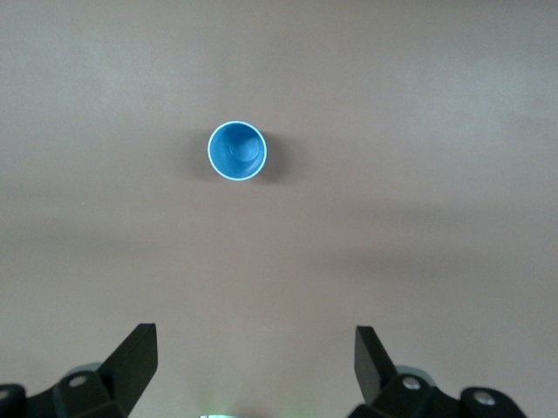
Query: Quick sanity check: point [192, 291] more than 1000 mm out from the camera?
Result: no
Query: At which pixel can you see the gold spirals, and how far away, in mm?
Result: I can't find the gold spirals in this picture.
Query: So how far away from us is the cup seen at [238, 151] in this picture in mm? Tell me briefly.
Result: Close to 547 mm.
